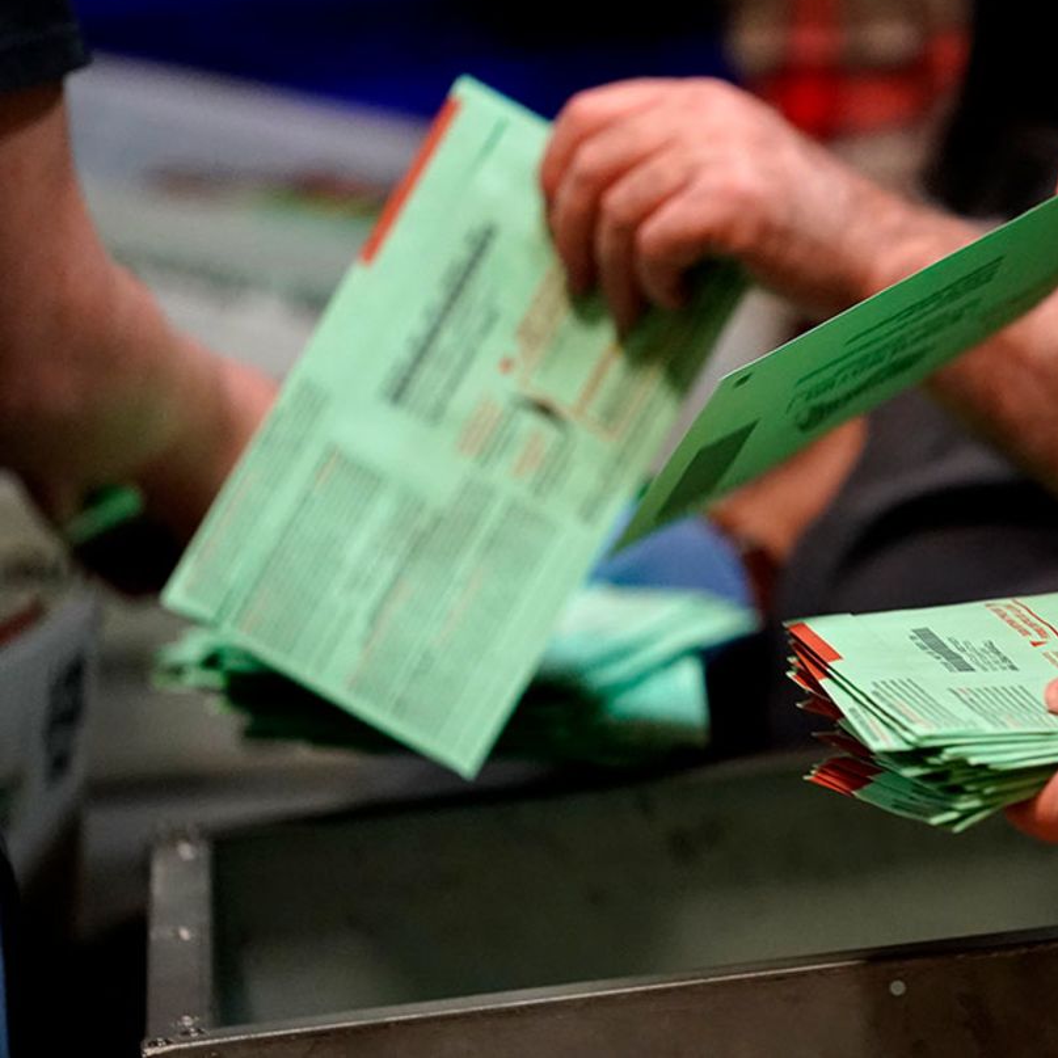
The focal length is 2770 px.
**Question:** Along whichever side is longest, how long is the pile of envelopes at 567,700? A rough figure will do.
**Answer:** 250 millimetres

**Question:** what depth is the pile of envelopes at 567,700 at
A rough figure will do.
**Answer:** 1157 millimetres

